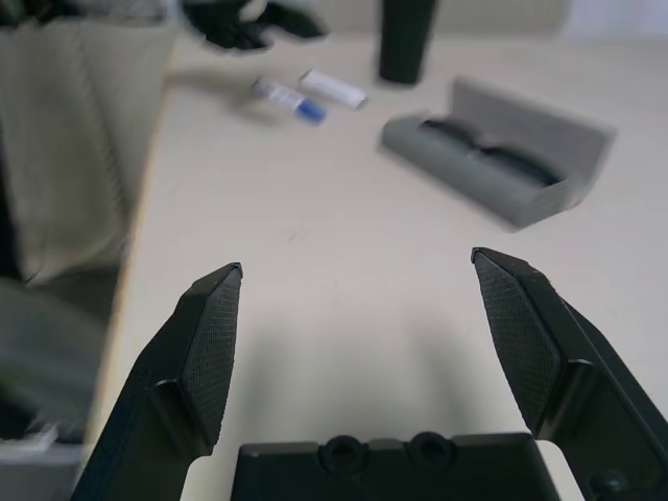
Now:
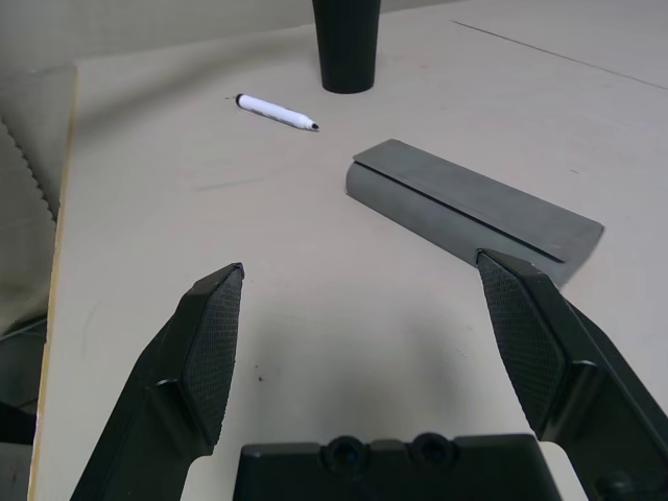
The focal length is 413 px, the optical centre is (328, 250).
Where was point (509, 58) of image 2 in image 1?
[547, 76]
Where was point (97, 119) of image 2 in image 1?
[190, 75]
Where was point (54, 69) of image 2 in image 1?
[145, 43]
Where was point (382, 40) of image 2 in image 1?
[436, 48]
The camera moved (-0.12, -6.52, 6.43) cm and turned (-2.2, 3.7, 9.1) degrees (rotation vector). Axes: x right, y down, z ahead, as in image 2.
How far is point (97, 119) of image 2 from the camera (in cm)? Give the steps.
In image 1: (190, 75)
Lens distortion: small
Corrected for the turn = (190, 75) rotated by (2.2, -3.7, -9.1) degrees = (128, 79)
Parallax in y = 79 − 119 = -40 px
Pixels from centre = 79 − 250 = -171 px
Depth = (focal length × move down − pixels from centre × move ahead) ÷ parallax = (413 × (-6.52) − (-171) × 6.43) ÷ (-40) = (-2692.76 − (-1099.53)) ÷ (-40) = -1593.23 ÷ (-40) = 39.8 cm
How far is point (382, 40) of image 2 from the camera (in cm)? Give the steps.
In image 1: (436, 48)
Lens distortion: small
Corrected for the turn = (436, 48) rotated by (2.2, -3.7, -9.1) degrees = (375, 18)
Parallax in y = 18 − 40 = -22 px
Pixels from centre = 18 − 250 = -232 px
Depth = (focal length × move down − pixels from centre × move ahead) ÷ parallax = (413 × (-6.52) − (-232) × 6.43) ÷ (-22) = (-2692.76 − (-1491.76)) ÷ (-22) = -1201 ÷ (-22) = 54.6 cm
